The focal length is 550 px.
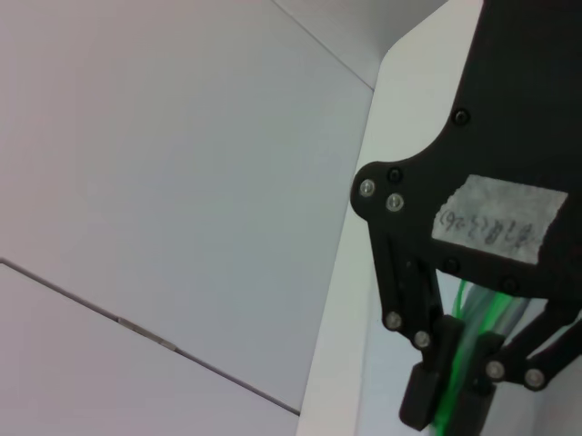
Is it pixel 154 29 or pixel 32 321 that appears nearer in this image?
pixel 32 321

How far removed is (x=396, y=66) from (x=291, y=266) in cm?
24.4

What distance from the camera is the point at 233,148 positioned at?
0.468 m

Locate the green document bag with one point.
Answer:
(496, 309)

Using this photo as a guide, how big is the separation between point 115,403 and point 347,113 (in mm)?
349

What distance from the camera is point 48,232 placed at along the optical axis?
0.365 m

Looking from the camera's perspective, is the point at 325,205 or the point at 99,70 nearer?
the point at 99,70

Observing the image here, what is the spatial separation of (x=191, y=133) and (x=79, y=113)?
8.7cm

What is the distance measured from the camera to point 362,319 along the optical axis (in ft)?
1.457

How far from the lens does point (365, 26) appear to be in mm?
572

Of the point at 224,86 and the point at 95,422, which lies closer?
the point at 95,422

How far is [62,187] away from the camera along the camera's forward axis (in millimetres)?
377

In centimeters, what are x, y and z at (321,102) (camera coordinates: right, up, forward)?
(3.6, 11.6, 54.4)

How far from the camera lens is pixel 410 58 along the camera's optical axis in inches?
21.71

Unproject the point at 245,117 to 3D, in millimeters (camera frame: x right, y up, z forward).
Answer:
(-34, 90, 483)

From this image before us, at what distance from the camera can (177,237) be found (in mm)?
420

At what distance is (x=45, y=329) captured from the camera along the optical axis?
0.350 meters

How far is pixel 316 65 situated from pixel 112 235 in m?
0.274
